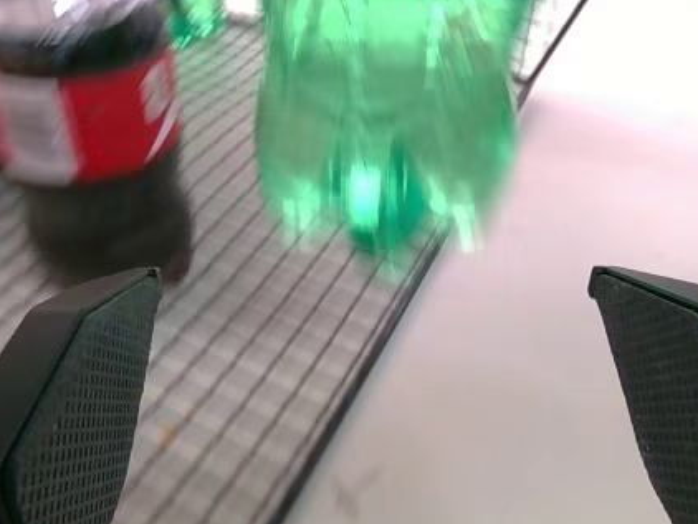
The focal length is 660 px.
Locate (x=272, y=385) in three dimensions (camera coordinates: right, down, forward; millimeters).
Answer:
(-26, 42, 221)

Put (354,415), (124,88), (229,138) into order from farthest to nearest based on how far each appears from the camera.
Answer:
(229,138) > (354,415) > (124,88)

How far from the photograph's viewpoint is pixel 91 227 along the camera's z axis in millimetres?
207

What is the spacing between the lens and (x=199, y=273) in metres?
0.26

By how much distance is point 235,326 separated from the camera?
0.24 meters

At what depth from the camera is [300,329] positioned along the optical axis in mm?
239

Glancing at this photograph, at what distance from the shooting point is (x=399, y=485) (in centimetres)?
19.9

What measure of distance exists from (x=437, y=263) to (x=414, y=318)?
3.3 cm

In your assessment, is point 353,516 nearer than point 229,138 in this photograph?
Yes

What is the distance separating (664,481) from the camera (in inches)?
3.42

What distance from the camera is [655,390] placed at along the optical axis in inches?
3.46

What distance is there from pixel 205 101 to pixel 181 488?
0.752 feet

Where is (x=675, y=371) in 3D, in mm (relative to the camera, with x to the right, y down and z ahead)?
(40, 13, 83)

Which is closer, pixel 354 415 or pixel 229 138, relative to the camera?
pixel 354 415

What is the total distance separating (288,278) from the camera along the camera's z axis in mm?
258

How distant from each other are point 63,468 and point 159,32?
15.6cm

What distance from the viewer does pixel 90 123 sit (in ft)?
0.60

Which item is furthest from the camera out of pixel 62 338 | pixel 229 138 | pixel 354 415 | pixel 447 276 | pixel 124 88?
pixel 229 138

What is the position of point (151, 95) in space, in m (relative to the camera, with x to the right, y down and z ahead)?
(-0.060, -0.051, 0.193)

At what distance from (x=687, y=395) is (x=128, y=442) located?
0.07 metres

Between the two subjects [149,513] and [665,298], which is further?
[149,513]

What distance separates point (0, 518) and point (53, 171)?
153 mm

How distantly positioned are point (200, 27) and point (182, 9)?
0.02 metres
